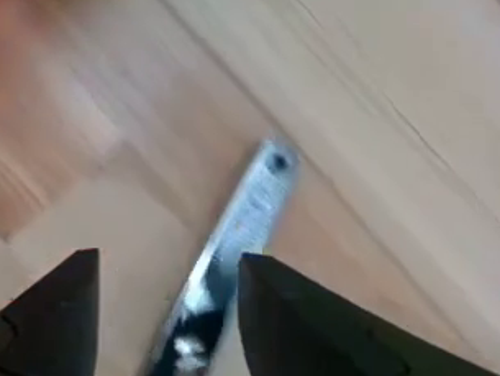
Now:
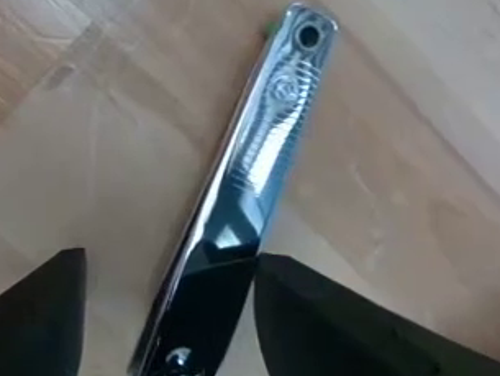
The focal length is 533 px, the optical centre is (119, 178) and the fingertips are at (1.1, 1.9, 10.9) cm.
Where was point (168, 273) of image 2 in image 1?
[163, 324]
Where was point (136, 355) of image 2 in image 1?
out of view
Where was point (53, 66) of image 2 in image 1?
[94, 164]
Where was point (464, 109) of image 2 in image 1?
[399, 224]
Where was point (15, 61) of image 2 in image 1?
[68, 159]
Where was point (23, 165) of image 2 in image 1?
[65, 232]
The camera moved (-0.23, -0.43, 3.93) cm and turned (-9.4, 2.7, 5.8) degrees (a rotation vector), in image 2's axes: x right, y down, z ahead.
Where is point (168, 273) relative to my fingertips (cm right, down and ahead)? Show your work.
Match in image 1: (163, 324)
Lens distortion: small
With the camera's turn undone = (163, 324) rotated by (9.4, -2.7, -5.8) degrees = (147, 229)
Parallax in y = 229 − 273 = -44 px
Pixels from centre = 229 − 178 = 51 px
Depth = (focal length × move down − pixels from centre × move ahead) / parallax = (533 × (-0.43) − 51 × 3.93) / (-44) = (-229.19 − 200.43) / (-44) = -429.62 / (-44) = 9.8 cm
Right of the camera = (x − centre x) × depth / focal length = (168 − 119) × 9.8 / 533 = 0.9 cm
Down from the camera = (y − centre y) × depth / focal length = (273 − 178) × 9.8 / 533 = 1.7 cm
From the fingertips = (right, down, depth) − fingertips = (0.9, 1.7, 9.8) − (1.1, 1.9, 10.9) = (-0.2, -0.2, -1.1) cm
Between the fingers? yes
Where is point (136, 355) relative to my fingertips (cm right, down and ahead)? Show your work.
Match in image 1: out of view, so can't triangulate
Depth by eye ≈ 10.9 cm
Right of the camera = (x − centre x) × depth / focal length = (136 − 119) × 10.9 / 533 = 0.3 cm
Down from the camera = (y − centre y) × depth / focal length = (355 − 178) × 10.9 / 533 = 3.6 cm
From the fingertips = (right, down, depth) − fingertips = (0.3, 3.6, 10.9) − (1.1, 1.9, 10.9) = (-0.8, 1.7, 0.0) cm
Between the fingers? maybe
